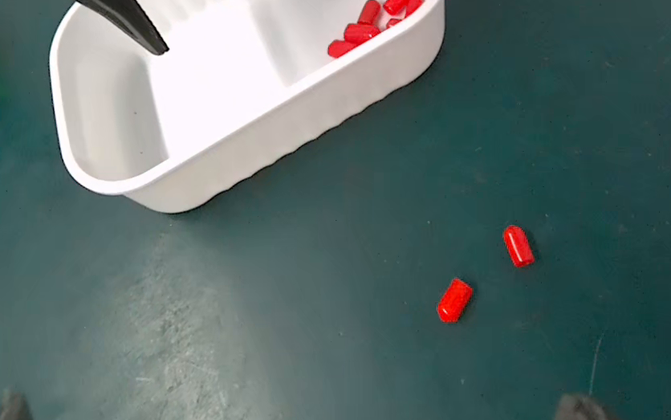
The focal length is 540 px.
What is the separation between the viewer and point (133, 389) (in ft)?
1.024

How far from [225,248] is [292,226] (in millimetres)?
44

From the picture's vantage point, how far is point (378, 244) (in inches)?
12.28

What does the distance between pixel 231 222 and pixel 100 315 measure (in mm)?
97

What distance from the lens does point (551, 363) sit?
274mm

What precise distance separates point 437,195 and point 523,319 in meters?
0.073

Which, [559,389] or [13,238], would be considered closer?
[559,389]

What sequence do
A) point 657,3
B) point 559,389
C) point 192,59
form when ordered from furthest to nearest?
point 192,59 > point 657,3 > point 559,389

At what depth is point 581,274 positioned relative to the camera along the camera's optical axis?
0.935 feet

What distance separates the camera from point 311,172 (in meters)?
0.337

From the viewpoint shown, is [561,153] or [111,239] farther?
[111,239]

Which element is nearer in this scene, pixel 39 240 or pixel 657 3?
pixel 657 3

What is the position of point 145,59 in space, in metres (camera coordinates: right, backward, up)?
(-0.149, -0.399, 0.110)

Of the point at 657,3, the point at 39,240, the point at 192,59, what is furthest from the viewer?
the point at 192,59

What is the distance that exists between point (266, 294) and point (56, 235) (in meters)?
0.164

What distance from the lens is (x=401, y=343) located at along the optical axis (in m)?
0.291

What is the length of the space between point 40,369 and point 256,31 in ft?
0.832

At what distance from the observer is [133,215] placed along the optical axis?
1.166ft

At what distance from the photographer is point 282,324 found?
0.307 metres

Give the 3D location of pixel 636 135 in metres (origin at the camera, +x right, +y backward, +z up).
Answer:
(0.158, -0.303, 0.040)

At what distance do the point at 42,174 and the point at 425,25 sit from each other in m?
0.295

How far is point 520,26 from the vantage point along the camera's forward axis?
1.124 ft

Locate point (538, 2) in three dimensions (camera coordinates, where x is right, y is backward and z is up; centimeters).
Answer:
(12.8, -34.6, 12.6)
